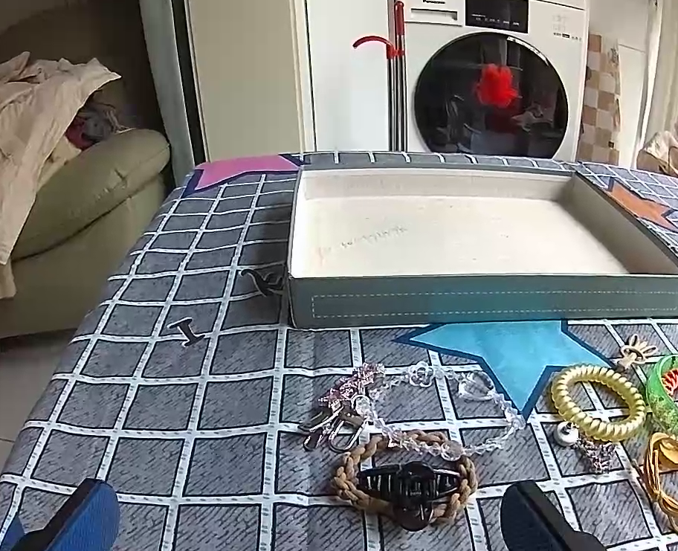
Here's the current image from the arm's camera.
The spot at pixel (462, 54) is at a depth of 49.1 in.
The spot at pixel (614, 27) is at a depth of 48.7 in.
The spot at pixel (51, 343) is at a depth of 44.7 in.
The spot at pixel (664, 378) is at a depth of 8.5 in.
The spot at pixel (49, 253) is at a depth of 35.6 in.
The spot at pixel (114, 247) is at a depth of 37.3 in.
